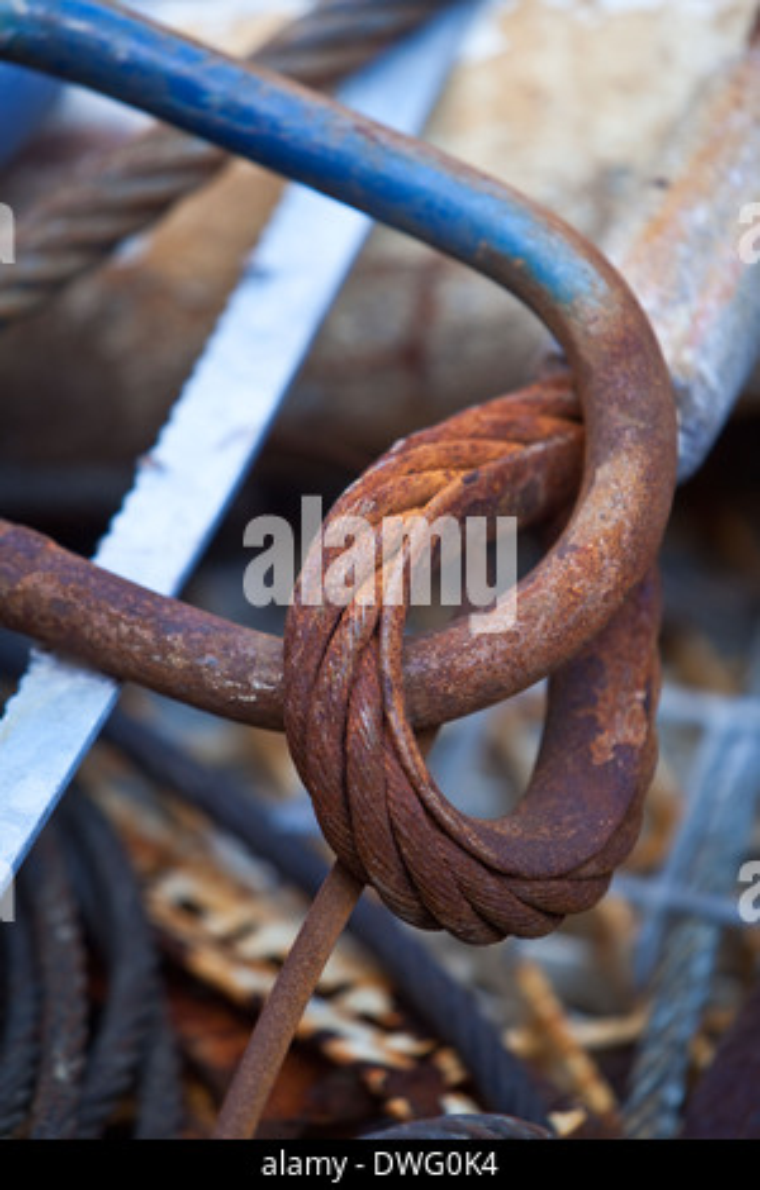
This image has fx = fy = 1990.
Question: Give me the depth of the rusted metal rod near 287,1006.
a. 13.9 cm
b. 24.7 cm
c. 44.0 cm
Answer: c

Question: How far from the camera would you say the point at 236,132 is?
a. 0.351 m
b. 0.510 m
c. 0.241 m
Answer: b

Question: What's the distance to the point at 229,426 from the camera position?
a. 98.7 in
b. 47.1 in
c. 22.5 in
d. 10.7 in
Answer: c

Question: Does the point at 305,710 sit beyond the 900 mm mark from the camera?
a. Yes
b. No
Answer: b

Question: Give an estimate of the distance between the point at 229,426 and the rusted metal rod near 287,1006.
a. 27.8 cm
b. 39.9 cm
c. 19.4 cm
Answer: c

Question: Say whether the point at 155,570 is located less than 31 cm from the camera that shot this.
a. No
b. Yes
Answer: a

